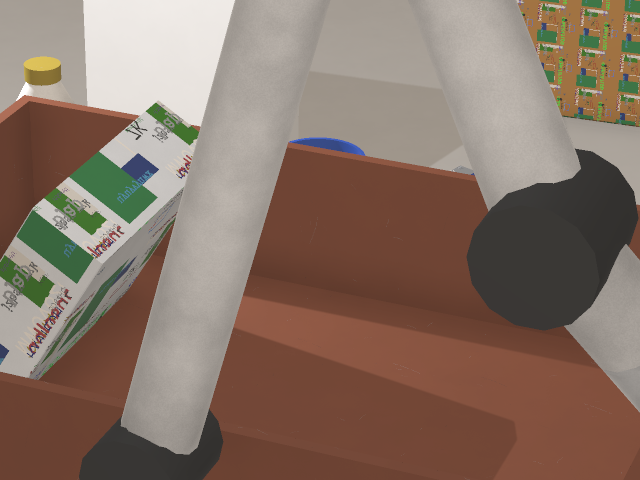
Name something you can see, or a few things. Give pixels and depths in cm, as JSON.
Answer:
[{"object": "box", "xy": [91, 240], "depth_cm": 150.6}]

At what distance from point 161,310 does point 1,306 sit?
0.353m

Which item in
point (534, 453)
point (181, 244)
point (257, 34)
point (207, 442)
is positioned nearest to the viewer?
point (257, 34)

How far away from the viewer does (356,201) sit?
1710 millimetres

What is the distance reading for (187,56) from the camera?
3.125 m

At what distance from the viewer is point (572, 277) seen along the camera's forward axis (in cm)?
97.4

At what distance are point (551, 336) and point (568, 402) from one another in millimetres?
96

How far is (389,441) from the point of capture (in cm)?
155.9

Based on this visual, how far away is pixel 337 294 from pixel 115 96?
4.904 ft

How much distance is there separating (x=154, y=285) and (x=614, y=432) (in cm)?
39.8

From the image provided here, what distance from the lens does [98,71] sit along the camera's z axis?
125.24 inches

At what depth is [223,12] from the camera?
3.077 meters

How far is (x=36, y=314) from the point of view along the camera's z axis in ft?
5.040

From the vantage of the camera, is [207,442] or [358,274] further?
[358,274]

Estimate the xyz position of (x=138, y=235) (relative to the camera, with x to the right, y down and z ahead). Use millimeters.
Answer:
(-127, -3, 1563)

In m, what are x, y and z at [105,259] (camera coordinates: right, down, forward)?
(-0.144, 0.013, 1.500)

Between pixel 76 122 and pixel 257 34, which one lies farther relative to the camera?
pixel 76 122

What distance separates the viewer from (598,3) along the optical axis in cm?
359.9
